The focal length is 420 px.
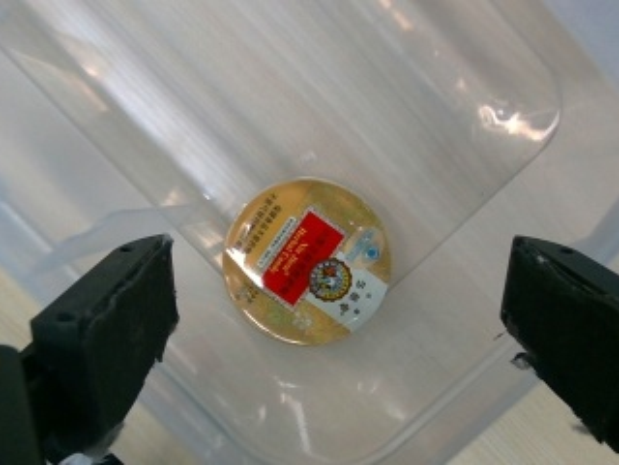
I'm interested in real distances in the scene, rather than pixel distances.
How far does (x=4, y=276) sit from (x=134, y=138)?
0.092 metres

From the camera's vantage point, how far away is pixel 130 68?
0.189 metres

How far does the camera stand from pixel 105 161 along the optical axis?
192mm

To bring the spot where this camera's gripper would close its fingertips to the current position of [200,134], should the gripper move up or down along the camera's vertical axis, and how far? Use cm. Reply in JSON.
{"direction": "up", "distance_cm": 5.1}

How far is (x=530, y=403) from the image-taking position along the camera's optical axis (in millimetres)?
207

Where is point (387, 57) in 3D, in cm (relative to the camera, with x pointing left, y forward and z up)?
(-3.5, 19.1, 7.9)

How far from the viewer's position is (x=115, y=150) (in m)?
0.192

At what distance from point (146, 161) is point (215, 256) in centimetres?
5.4

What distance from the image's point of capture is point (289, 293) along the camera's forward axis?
0.560 feet

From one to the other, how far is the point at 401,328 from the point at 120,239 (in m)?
0.139

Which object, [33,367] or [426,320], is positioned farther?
[426,320]

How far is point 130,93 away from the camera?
19.0 centimetres

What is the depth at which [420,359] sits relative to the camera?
0.669 ft

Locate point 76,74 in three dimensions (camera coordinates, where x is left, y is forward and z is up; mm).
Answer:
(106, 188, 72)

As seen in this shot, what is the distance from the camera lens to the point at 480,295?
20.2cm

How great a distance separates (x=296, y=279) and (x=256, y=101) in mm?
84

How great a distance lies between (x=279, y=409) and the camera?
0.672 ft

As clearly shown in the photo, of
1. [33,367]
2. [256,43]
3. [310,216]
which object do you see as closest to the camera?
[33,367]

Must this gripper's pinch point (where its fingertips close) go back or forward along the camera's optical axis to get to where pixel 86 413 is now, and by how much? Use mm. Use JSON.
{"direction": "back", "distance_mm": 48}

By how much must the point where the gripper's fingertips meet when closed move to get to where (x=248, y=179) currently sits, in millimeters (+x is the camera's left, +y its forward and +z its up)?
(35, 82, 31)

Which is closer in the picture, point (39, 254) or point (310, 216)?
point (310, 216)

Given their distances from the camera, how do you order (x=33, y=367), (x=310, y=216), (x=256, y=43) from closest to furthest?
(x=33, y=367) < (x=310, y=216) < (x=256, y=43)

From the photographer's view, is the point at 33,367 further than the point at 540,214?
No

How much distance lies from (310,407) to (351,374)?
0.085ft

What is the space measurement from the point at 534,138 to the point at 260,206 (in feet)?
0.431

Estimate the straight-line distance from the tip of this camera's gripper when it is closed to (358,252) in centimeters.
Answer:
5.9

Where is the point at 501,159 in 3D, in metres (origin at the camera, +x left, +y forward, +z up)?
(-0.089, 0.196, 0.034)
